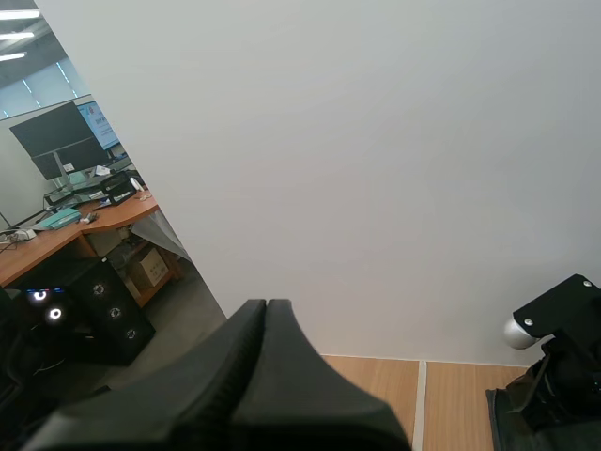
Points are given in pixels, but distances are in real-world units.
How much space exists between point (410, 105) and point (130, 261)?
2.19 meters

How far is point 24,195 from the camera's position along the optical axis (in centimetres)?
291.2

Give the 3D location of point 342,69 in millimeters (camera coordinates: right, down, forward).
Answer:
(35, -156, 364)

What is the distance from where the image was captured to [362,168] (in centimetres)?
41.8

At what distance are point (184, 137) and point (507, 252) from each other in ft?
1.38

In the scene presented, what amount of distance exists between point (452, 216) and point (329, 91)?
0.20 meters

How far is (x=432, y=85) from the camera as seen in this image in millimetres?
347

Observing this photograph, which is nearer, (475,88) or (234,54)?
(475,88)

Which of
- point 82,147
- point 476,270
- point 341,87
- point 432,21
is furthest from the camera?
point 82,147

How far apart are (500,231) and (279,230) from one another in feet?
0.90

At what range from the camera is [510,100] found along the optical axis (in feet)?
1.09

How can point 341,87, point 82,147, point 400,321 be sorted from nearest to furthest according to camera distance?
point 341,87
point 400,321
point 82,147

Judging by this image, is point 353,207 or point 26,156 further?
point 26,156

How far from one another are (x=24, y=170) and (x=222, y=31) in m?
3.40

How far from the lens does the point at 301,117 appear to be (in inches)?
16.03

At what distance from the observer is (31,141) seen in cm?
293.6

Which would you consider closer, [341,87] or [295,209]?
[341,87]

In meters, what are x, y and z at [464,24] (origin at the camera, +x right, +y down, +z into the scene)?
(0.136, -0.173, 0.312)

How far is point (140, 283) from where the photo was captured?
2.25m

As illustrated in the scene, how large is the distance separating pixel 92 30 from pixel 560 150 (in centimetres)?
53.1

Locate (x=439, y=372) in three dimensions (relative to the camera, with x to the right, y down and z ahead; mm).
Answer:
(196, 219, 539)

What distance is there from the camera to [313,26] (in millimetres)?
352

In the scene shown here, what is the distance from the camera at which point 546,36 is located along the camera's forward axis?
29.8 centimetres
